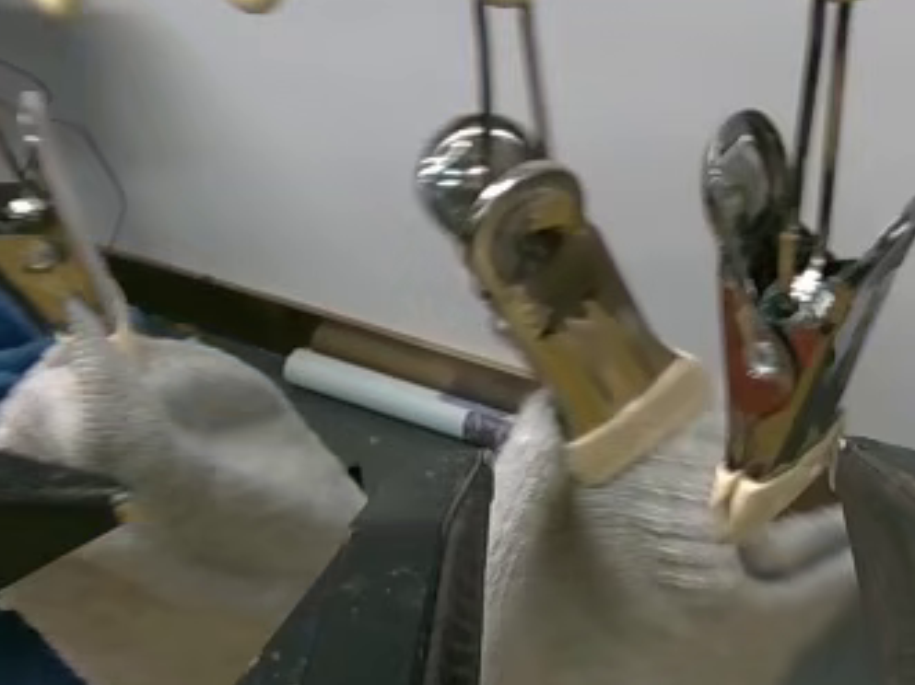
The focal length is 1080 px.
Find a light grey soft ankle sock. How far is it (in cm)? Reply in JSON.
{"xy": [161, 609], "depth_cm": 21.7}
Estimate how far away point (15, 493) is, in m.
0.153
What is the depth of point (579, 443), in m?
0.151
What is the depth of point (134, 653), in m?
0.221
